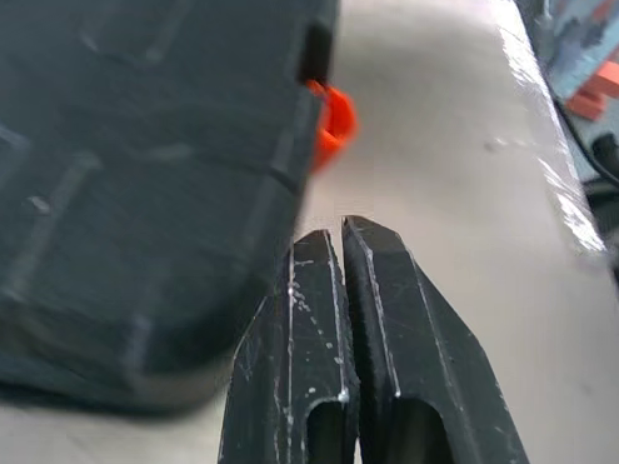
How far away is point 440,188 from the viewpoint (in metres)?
0.237

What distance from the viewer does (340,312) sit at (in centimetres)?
6.7

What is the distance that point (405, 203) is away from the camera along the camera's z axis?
0.736 ft

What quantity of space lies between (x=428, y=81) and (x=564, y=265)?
4.91 inches

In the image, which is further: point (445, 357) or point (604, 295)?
point (604, 295)

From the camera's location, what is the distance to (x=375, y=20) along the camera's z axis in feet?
0.994

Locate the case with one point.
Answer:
(95,130)

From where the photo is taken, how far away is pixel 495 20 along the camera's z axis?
34.4 cm

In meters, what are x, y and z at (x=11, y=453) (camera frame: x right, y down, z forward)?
(-0.081, 0.061, 0.132)

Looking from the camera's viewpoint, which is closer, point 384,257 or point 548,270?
point 384,257

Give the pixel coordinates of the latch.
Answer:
(330, 123)

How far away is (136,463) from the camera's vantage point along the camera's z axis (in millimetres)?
140

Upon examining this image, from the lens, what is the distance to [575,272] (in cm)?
23.2

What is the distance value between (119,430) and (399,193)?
14.9 centimetres

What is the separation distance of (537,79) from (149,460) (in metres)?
0.303

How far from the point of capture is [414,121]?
259 millimetres

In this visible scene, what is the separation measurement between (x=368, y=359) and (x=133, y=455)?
0.349ft

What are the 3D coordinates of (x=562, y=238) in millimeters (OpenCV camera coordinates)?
(123, 3, 242)
